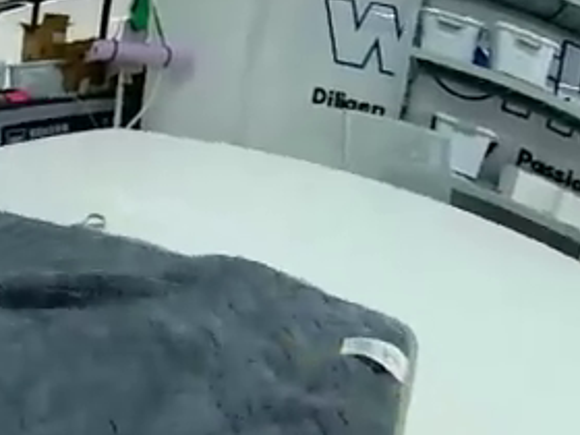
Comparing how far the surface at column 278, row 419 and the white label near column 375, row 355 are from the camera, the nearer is the surface at column 278, row 419.
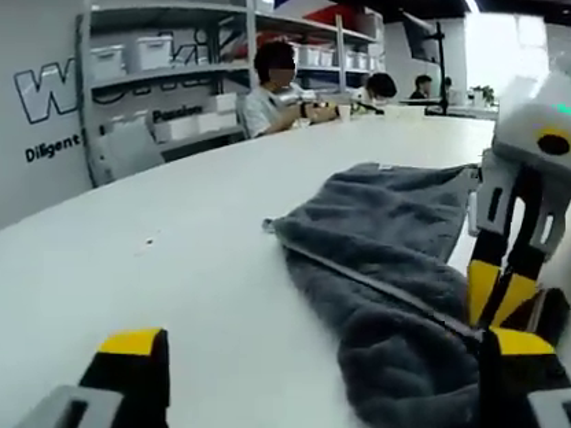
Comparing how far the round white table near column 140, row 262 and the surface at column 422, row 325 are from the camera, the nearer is the surface at column 422, row 325.
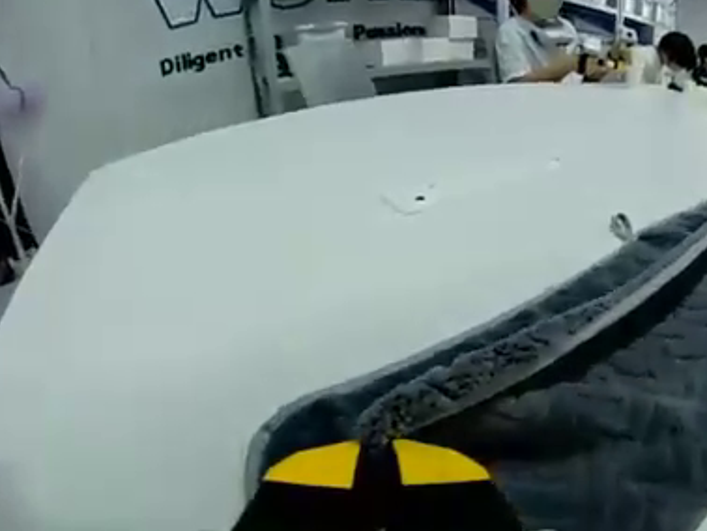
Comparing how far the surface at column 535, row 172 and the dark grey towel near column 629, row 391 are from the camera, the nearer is the dark grey towel near column 629, row 391.
